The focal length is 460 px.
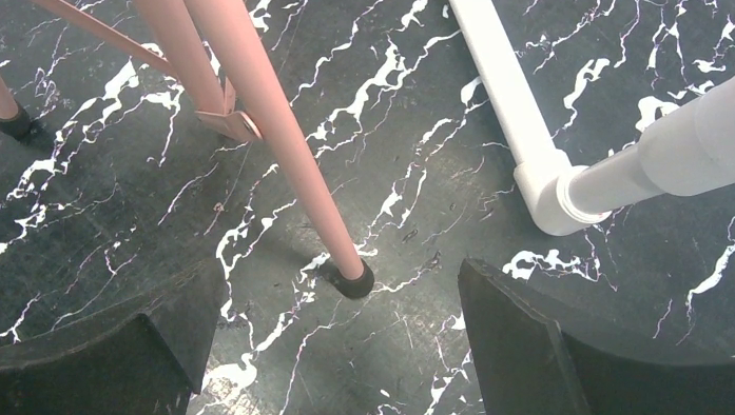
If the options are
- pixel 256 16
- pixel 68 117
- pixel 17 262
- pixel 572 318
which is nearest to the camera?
pixel 572 318

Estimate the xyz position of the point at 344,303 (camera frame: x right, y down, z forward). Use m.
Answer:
(-0.014, 0.059, 0.279)

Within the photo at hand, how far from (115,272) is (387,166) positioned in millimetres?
183

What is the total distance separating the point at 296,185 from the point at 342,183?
0.124 meters

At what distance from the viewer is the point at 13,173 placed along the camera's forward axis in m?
0.280

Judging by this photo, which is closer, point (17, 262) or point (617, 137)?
point (17, 262)

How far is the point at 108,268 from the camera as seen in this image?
272 mm

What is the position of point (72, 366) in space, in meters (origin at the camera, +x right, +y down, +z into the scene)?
(-0.044, 0.024, 0.065)

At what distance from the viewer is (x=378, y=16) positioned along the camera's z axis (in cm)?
33.1

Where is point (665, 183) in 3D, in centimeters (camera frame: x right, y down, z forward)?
(11.8, -0.9, 18.4)

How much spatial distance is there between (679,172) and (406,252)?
153 mm

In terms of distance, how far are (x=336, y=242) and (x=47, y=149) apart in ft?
0.700

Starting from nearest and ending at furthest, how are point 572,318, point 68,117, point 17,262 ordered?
point 572,318
point 17,262
point 68,117

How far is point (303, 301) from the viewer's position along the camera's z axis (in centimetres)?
27.7

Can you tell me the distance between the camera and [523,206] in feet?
0.999

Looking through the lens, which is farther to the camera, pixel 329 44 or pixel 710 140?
pixel 329 44

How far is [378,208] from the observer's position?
29.6cm

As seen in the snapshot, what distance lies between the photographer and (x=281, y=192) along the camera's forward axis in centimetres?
29.3

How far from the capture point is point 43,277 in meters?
0.267

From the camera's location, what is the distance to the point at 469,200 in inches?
11.91

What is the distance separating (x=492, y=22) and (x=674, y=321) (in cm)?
22.5

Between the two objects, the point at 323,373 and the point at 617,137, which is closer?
the point at 323,373

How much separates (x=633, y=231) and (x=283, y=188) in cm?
23.1
